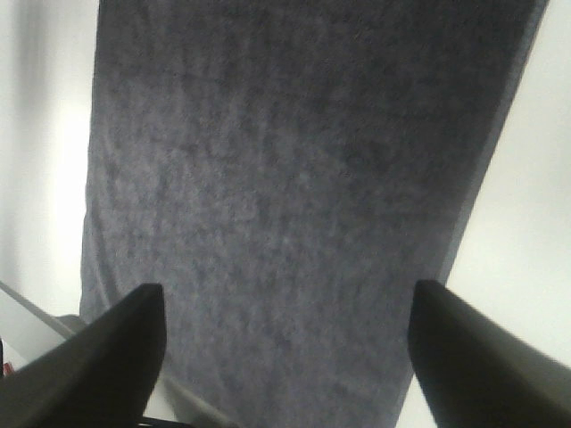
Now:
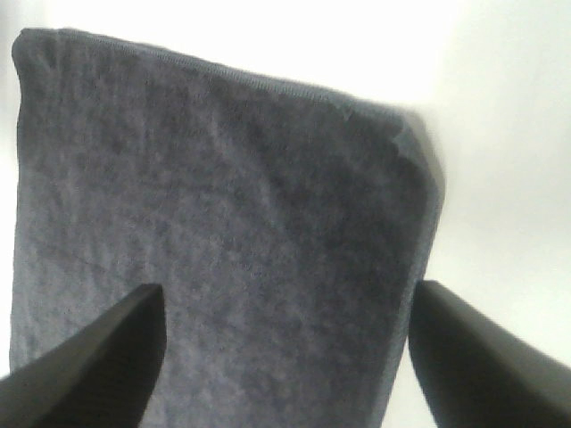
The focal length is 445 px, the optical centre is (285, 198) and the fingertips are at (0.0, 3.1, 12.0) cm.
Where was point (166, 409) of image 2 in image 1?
[259, 203]
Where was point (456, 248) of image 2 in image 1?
out of view
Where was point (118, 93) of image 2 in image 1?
out of view
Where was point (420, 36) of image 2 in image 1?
out of view
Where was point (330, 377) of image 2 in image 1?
[439, 127]
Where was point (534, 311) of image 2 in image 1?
out of view
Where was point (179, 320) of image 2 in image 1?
[277, 109]
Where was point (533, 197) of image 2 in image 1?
out of view
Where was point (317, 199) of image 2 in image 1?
out of view
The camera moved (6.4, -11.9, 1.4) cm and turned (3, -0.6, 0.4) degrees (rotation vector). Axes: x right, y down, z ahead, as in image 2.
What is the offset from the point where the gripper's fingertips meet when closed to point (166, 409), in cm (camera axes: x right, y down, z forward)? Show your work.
Same point in image 1: (259, 203)
Lens distortion: small
Corrected for the turn = (259, 203) rotated by (-3, 0.6, -0.4) degrees = (264, 226)
Parallax in y = 226 − 409 = -183 px
Pixels from centre = 226 − 198 = 28 px
Depth = (focal length × move down − pixels from centre × move ahead) ÷ parallax = (445 × (-11.9) − 28 × 1.4) ÷ (-183) = (-5295.5 − 39.2) ÷ (-183) = -5334.7 ÷ (-183) = 29.2 cm
Right of the camera ≈ -7.7 cm
Down from the camera ≈ 13.7 cm
Offset = (right, down, depth) − fingertips = (-7.7, 13.7, 29.2) − (0.0, 3.1, 12.0) = (-7.7, 10.6, 17.2) cm
Between the fingers? no
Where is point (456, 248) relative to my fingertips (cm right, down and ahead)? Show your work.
Same point in image 1: out of view, so can't triangulate
Depth by eye ≈ 20.4 cm
Right of the camera = (x − centre x) × depth ÷ focal length = (456 − 285) × 20.4 ÷ 445 = 7.8 cm
Down from the camera = (y − centre y) × depth ÷ focal length = (248 − 198) × 20.4 ÷ 445 = 2.3 cm
Offset = (right, down, depth) − fingertips = (7.8, 2.3, 20.4) − (0.0, 3.1, 12.0) = (7.8, -0.8, 8.4) cm
Between the fingers? no
